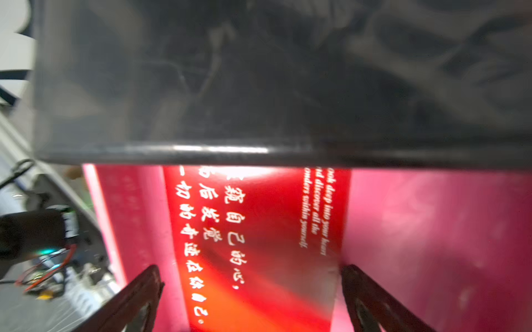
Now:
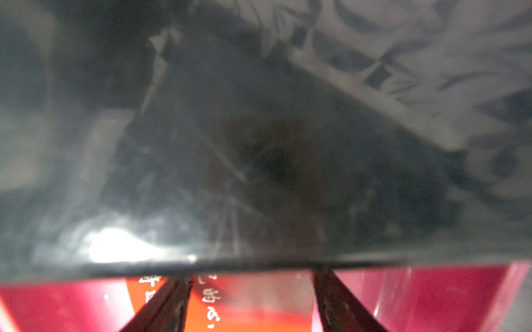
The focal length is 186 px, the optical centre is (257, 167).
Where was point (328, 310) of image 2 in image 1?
on the gripper
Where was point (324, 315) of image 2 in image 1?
on the gripper
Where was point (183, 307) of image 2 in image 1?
on the gripper
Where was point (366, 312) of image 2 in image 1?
on the gripper
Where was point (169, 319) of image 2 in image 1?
on the gripper
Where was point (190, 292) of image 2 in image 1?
on the gripper
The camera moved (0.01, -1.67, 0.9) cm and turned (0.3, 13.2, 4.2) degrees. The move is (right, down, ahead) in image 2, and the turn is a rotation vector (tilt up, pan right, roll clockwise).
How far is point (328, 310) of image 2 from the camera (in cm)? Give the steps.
Same point in image 1: it moves with the camera, so can't triangulate
Depth by eye ≈ 8.0 cm
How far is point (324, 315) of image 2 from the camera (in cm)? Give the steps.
Same point in image 1: it moves with the camera, so can't triangulate
Depth by eye ≈ 8.6 cm
